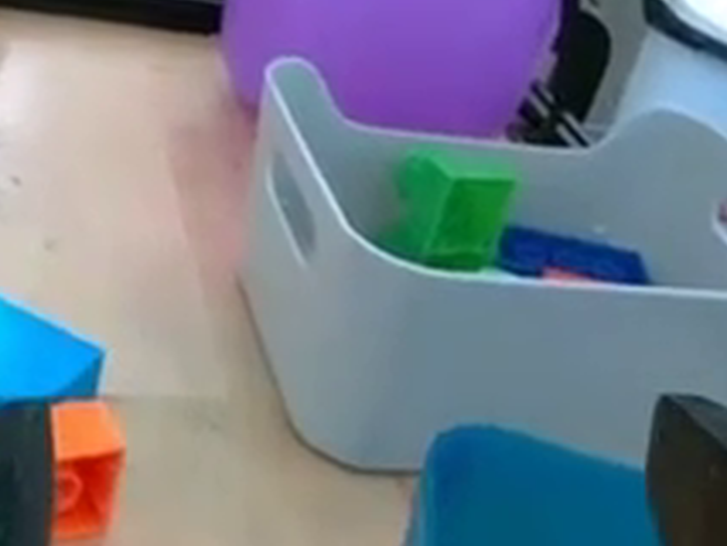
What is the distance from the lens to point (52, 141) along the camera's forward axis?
46.9cm

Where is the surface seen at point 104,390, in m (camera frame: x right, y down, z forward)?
(-0.083, 0.037, 0.345)

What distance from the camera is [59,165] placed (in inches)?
17.85

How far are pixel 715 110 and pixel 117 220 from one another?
1712 millimetres

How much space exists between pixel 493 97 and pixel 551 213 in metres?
0.074

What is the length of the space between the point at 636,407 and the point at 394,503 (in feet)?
0.270

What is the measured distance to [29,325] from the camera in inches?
12.27

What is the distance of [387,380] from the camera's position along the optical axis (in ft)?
1.065

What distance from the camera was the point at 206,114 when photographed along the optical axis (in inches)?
20.99

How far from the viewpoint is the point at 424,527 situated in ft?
0.806

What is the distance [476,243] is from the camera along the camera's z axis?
0.423m

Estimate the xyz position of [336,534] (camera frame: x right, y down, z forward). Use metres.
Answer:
(-0.009, 0.076, 0.325)

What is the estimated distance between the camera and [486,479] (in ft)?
0.912

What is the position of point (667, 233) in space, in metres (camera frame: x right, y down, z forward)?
(0.120, -0.016, 0.462)

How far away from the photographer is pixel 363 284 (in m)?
0.308

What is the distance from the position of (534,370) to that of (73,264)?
17.1 cm

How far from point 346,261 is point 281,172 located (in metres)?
0.062
